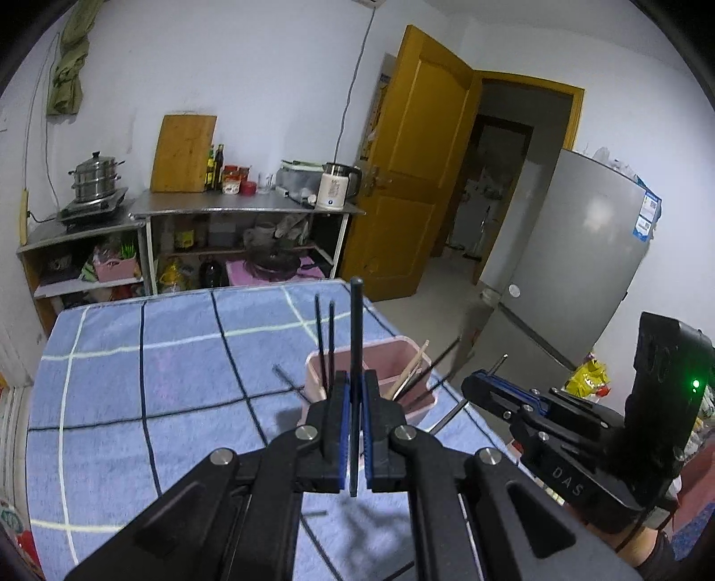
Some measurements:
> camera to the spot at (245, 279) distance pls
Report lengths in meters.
1.371 meters
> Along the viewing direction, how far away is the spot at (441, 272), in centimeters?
304.3 centimeters
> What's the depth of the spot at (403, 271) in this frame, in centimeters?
209.6 centimeters
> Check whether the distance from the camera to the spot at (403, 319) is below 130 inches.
yep
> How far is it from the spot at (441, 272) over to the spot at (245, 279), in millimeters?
2313 millimeters
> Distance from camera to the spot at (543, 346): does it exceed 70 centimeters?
yep
